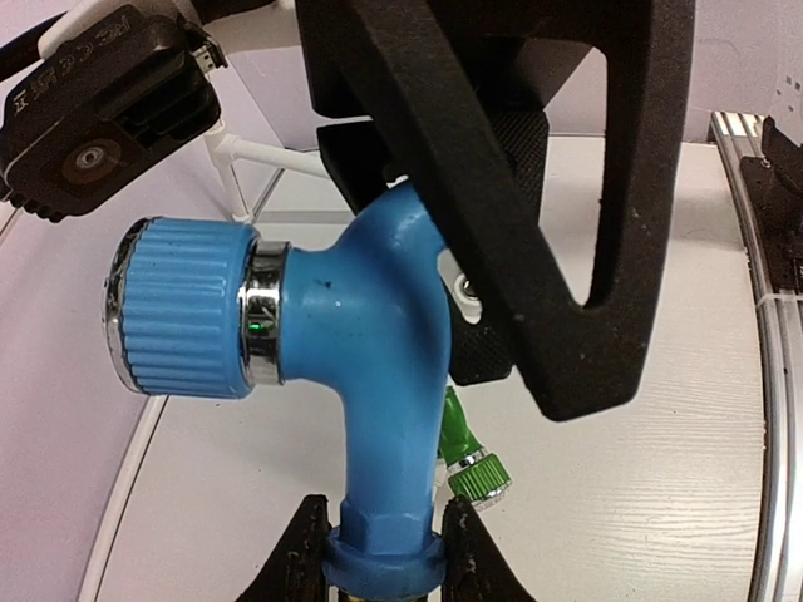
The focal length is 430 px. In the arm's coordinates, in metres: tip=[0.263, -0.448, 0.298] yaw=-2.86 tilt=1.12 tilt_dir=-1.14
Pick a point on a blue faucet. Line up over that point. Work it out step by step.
Blue faucet: pixel (218, 312)
Where the gripper would land: (392, 509)
Offset right in the picture ≈ -0.010 m
Offset up in the picture ≈ 0.020 m
Picture right, in the arm's axes = (cos(yaw), sin(yaw)) = (cos(-2.86), sin(-2.86)) = (-0.961, -0.278)
Picture up, in the arm's axes = (-sin(yaw), cos(yaw)) = (0.278, -0.961)
Move = offset right · picture right + offset up · picture up = -0.010 · (-0.961, -0.278) + 0.020 · (0.278, -0.961) = (0.015, -0.016) m
Target = tip + move = (0.263, -0.448) + (0.015, -0.016) = (0.278, -0.464) m
Distance to move = √(0.015² + (-0.016)²) = 0.022 m
Already lined up (within 0.02 m)? 0.022 ≥ 0.02, so no
